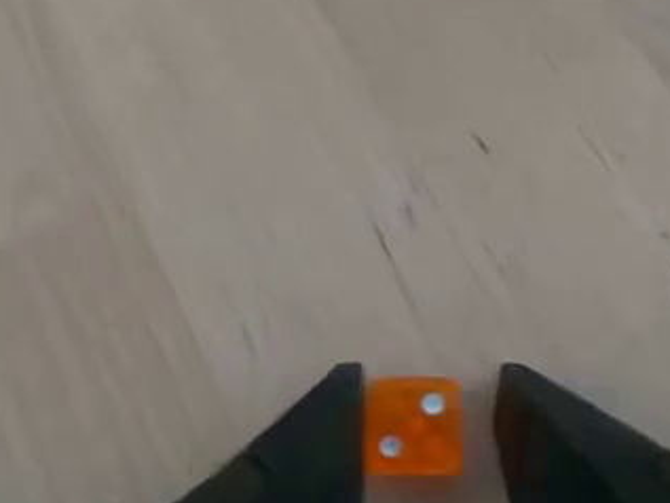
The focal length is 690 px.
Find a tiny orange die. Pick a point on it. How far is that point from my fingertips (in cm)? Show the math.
Where the fingertips would meet: pixel (440, 395), depth ≈ 10.9 cm
Tiny orange die: pixel (413, 427), depth ≈ 9.5 cm
Forward = object depth - fingertip depth = 9.5 - 10.9 = -1.4 cm
Right of the fingertips ≈ -0.5 cm
Down from the fingertips ≈ 0.2 cm
Straight-line distance = √(forward² + right² + down²) = √((-1.4)² + (-0.5)² + 0.2²) = 1.5 cm
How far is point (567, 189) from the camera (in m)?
0.108
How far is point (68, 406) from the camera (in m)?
0.107
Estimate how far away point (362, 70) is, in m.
0.116
